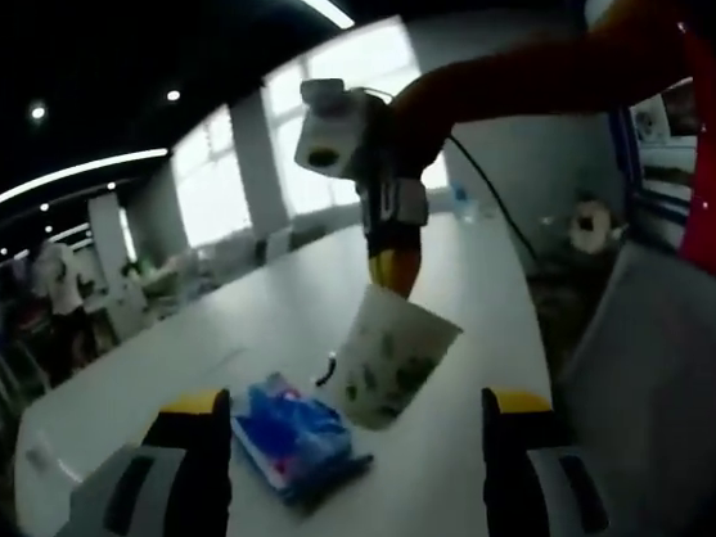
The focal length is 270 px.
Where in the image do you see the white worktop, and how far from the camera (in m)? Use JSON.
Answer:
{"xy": [472, 310], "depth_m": 0.487}

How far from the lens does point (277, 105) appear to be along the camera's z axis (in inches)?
102.62

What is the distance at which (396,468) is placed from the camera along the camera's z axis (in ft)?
0.71

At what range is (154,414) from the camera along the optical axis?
0.33 m

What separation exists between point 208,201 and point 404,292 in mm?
4151

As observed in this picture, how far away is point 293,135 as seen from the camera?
266.2cm

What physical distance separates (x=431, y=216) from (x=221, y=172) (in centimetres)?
296.8

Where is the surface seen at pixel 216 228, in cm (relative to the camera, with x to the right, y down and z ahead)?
(-208.9, -61.2, 363.4)

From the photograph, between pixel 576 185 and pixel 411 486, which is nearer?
pixel 411 486

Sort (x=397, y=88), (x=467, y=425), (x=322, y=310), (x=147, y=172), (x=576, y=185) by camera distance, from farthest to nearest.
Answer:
1. (x=147, y=172)
2. (x=397, y=88)
3. (x=576, y=185)
4. (x=322, y=310)
5. (x=467, y=425)

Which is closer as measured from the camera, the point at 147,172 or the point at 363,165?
the point at 363,165

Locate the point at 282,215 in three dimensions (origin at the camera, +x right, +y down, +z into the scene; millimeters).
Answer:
(-861, -611, 2990)

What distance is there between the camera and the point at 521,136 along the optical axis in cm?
172.8

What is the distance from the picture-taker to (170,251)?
4288mm

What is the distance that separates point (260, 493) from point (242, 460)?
0.06m

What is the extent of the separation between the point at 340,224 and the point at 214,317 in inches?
81.93

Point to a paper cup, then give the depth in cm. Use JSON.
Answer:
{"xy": [391, 359], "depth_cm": 14.5}

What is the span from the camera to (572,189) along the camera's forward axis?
1.65m

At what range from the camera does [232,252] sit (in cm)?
250.5

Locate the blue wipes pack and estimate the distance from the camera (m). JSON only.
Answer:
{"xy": [296, 441], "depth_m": 0.214}
